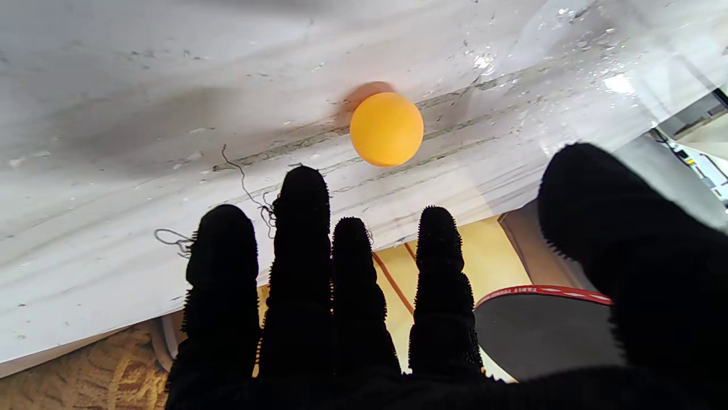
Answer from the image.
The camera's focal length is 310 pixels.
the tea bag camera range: no tea bag in view
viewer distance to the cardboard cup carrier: not in view
depth reading for the ball: 154 mm
farther from lens, the point at x=116, y=39 or the point at x=452, y=19: the point at x=452, y=19
